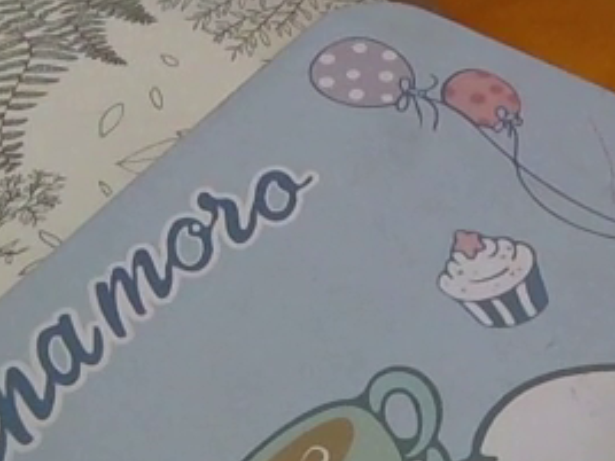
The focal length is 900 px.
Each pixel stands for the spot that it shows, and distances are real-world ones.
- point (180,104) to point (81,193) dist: 38 mm
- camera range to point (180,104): 255 mm
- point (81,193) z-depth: 236 mm
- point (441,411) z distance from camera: 105 mm
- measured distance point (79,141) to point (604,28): 143 mm
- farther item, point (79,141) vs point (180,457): point (79,141)
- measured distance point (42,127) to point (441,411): 177 mm
